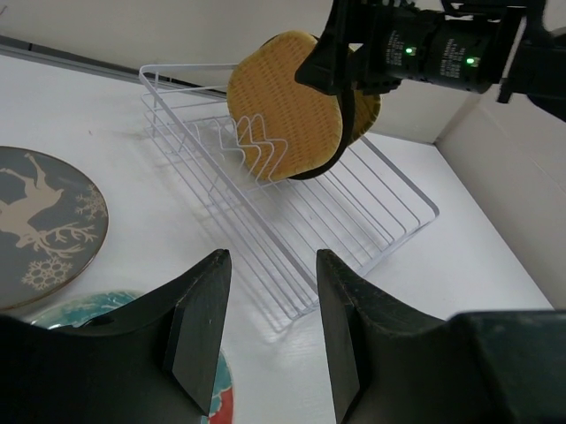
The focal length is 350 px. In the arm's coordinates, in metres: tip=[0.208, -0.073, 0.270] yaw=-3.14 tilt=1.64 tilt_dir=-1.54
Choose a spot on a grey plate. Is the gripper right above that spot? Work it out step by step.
Grey plate: at (54, 211)
Where the gripper would land: (171, 409)
Error right in the picture ≈ -0.174 m
Error up in the picture ≈ 0.179 m
Picture right, in the arm's axes = (cos(yaw), sin(yaw)) = (cos(-3.14), sin(-3.14)) = (-1.000, -0.002)
Picture up, in the arm's axes = (-sin(yaw), cos(yaw)) = (0.002, -1.000)
Move = error right × picture right + error up × picture up = -0.174 × (-1.000, -0.002) + 0.179 × (0.002, -1.000) = (0.174, -0.179) m
Target = tip + move = (0.208, -0.073) + (0.174, -0.179) = (0.382, -0.252) m
Distance to move = √(0.174² + (-0.179)²) = 0.250 m
Lined up (within 0.02 m)? 0.250 ≥ 0.02, so no
